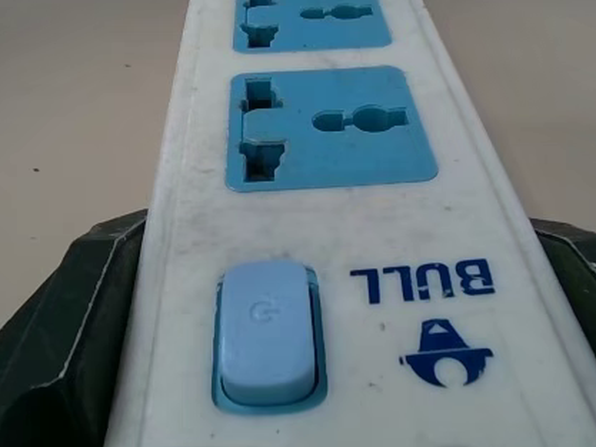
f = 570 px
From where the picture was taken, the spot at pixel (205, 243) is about 75 millimeters away.
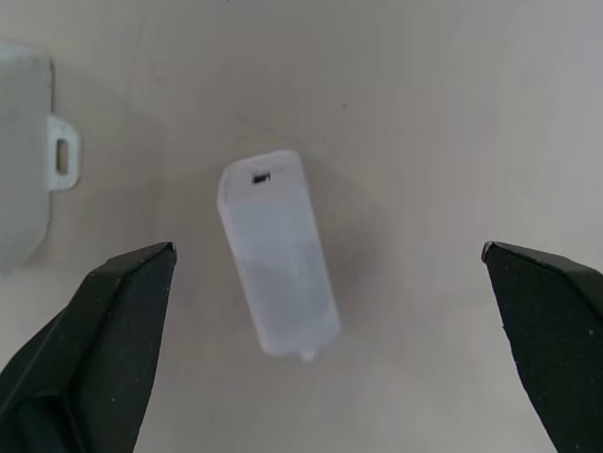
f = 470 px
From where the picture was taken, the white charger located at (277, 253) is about 117 millimeters away.
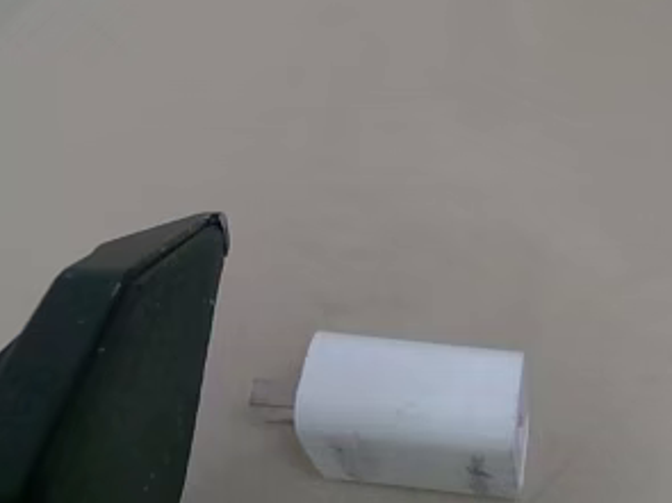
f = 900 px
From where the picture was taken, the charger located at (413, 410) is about 170 millimeters away.
